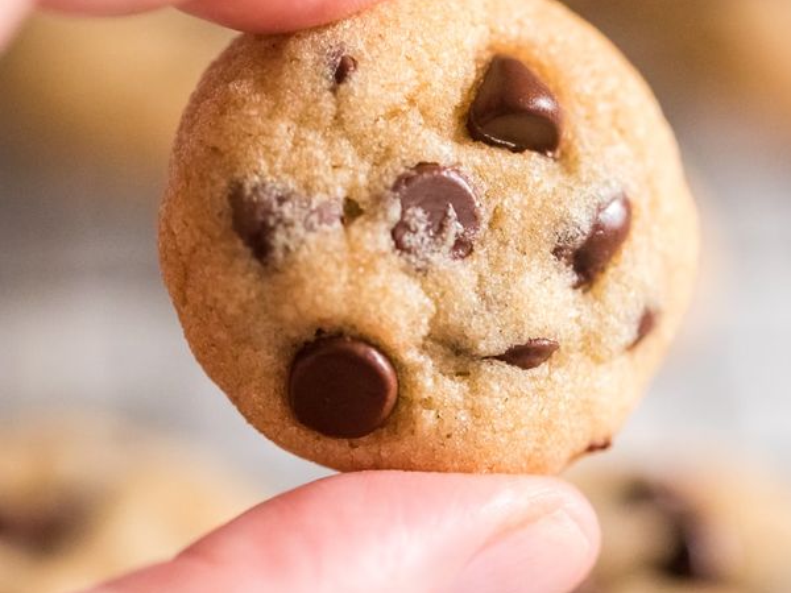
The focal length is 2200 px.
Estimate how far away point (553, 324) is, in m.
0.142
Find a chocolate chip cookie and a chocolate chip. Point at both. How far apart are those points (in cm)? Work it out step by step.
Chocolate chip cookie: pixel (431, 233), depth: about 14.0 cm
Chocolate chip: pixel (342, 385), depth: about 13.6 cm
Gap in the image plane: about 1.1 cm
Depth gap = 14.0 - 13.6 = 0.4 cm
Distance = sqrt(gap in the image plane^2 + depth gap^2) = sqrt(1.1^2 + 0.4^2) = 1.2 cm
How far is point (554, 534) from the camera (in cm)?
14.0
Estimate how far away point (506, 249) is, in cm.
14.1
